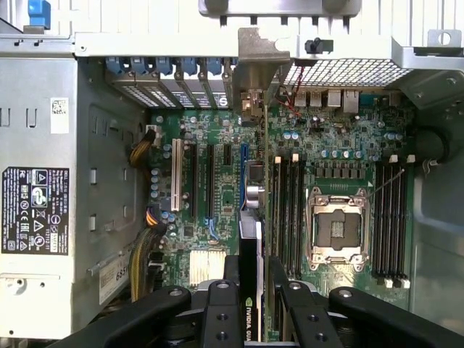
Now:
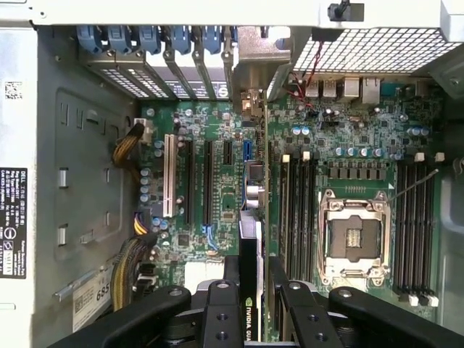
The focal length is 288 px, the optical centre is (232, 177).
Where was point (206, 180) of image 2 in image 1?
[209, 179]
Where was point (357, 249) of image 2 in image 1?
[341, 239]
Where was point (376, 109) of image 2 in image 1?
[356, 117]
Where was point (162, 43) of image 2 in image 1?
[174, 66]
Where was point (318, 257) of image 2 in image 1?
[306, 246]
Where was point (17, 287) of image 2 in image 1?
[61, 262]
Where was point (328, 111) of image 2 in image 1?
[314, 118]
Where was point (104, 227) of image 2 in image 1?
[122, 218]
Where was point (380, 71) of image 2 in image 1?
[358, 85]
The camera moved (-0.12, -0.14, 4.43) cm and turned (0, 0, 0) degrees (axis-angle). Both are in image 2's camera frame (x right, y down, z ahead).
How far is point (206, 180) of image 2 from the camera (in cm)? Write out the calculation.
In image 1: (209, 179)
Lens distortion: small
Without the rotation = (209, 179) rotated by (0, 0, 0) degrees = (209, 179)
Parallax in x = 209 − 206 = 3 px, too small to triangulate
Estimated depth ≈ 30.5 cm
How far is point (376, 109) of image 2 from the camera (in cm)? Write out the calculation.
In image 1: (356, 117)
Lens distortion: small
Without the rotation = (356, 117) rotated by (0, 0, 0) degrees = (356, 117)
Parallax in x = 356 − 376 = -20 px
Pixels from centre = 356 − 232 = 124 px
Depth = (focal length × move right − pixels from centre × move ahead) ÷ parallax = (288 × (-0.12) − 124 × 4.43) ÷ (-20) = (-34.56 − 549.32) ÷ (-20) = -583.88 ÷ (-20) = 29.2 cm
